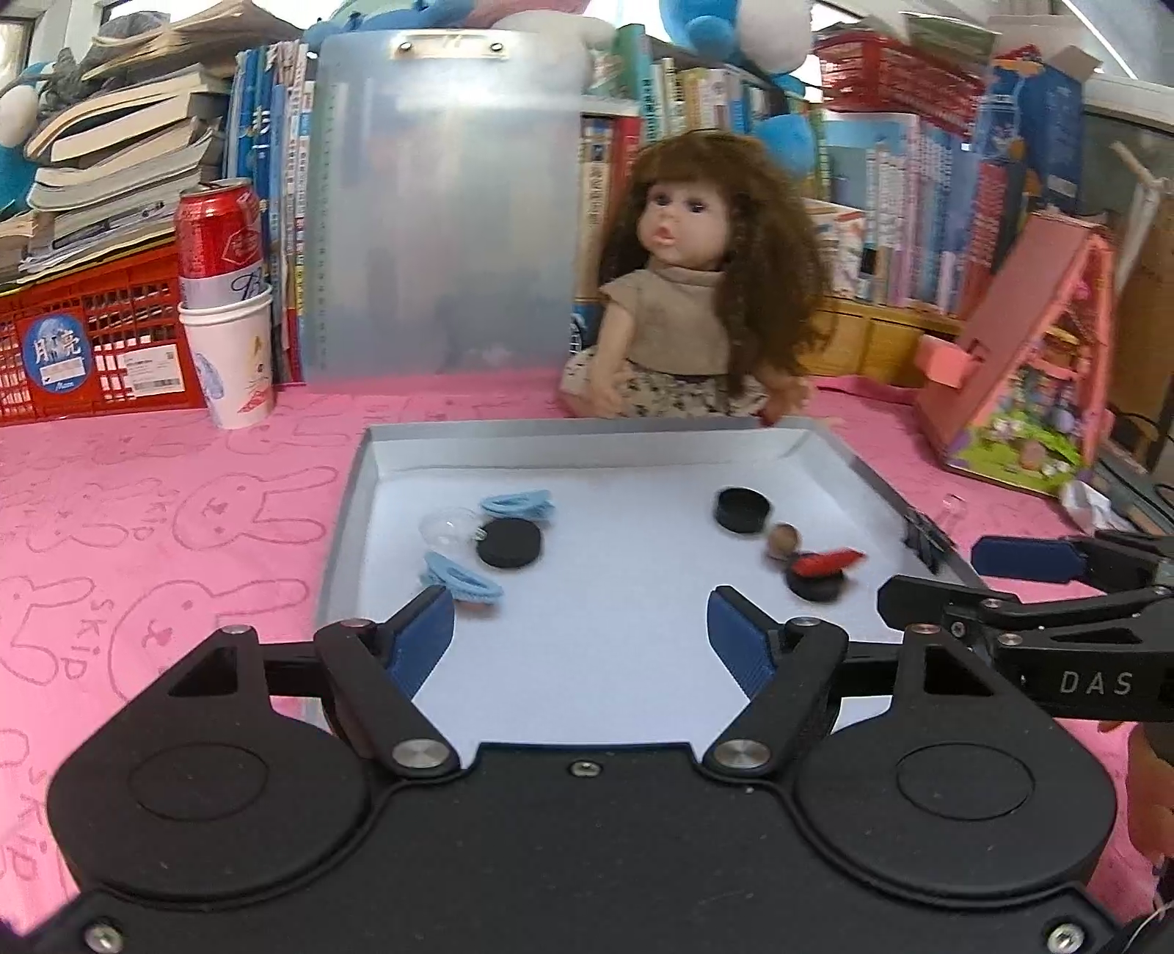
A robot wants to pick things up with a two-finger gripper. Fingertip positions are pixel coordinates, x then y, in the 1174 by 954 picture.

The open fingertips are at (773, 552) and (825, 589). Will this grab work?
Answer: No

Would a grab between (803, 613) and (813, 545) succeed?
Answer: Yes

